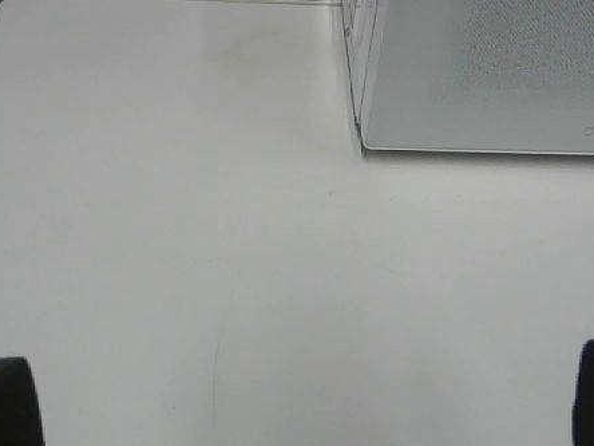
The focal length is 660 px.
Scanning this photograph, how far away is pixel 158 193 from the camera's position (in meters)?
0.496

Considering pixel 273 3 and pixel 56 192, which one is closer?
pixel 56 192

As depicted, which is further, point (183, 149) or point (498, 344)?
point (183, 149)

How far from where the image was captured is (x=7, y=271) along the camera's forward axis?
439 millimetres

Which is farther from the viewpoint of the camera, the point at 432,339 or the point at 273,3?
the point at 273,3

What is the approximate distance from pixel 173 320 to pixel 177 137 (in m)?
0.180

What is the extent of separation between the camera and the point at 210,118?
560 millimetres

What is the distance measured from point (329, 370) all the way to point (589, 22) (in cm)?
28.7

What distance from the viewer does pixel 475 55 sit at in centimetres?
46.0

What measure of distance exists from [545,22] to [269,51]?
272 mm

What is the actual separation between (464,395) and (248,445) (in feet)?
0.431

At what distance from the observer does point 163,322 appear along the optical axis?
16.47 inches

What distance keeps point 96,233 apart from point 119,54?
0.223m

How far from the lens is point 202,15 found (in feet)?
2.199

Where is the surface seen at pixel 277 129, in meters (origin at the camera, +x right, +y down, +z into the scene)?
(-0.016, -0.079, 0.556)

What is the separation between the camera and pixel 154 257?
17.85 inches

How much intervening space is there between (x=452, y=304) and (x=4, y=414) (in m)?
0.366

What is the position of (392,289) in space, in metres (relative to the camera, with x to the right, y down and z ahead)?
(0.065, 0.045, 0.446)

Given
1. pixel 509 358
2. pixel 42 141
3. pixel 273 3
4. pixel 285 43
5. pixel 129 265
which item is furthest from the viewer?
pixel 273 3

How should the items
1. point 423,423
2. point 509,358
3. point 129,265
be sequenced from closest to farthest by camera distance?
point 423,423
point 509,358
point 129,265

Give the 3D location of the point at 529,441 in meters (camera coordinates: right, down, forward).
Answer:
(0.131, 0.123, 0.377)

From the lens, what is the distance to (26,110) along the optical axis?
0.553 metres

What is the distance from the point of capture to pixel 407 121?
498mm
